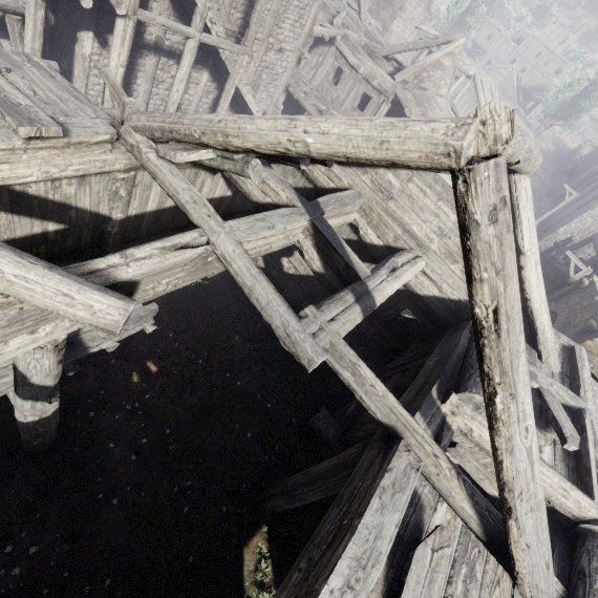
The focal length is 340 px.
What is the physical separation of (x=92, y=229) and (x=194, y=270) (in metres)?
3.20

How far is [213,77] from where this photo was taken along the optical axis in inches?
608

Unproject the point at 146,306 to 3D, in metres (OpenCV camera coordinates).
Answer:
(-3.25, 0.17, 7.01)

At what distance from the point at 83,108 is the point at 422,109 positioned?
19.2 m

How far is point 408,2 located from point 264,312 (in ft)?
147

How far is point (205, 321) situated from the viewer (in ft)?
34.5

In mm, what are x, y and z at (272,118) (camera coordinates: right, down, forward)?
(-320, -2130, 3908)

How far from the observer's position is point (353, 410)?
768 cm

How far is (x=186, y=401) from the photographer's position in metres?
8.69

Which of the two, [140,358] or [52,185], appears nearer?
[52,185]

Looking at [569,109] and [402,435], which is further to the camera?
[569,109]

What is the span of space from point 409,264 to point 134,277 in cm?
573

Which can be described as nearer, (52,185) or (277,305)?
(277,305)

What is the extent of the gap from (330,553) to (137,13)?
13816 mm

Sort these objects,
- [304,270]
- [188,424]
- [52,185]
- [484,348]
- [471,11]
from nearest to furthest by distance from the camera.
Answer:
[484,348] → [52,185] → [188,424] → [304,270] → [471,11]

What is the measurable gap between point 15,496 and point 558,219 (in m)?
44.1

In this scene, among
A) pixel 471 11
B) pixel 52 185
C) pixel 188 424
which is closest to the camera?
pixel 52 185

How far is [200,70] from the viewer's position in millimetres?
14824

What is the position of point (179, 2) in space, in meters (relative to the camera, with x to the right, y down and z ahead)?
(-4.46, -11.07, 12.19)

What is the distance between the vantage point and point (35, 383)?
14.1 ft

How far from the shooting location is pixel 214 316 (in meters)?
10.5

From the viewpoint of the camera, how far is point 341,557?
3.25 metres

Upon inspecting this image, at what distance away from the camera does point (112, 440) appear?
753cm
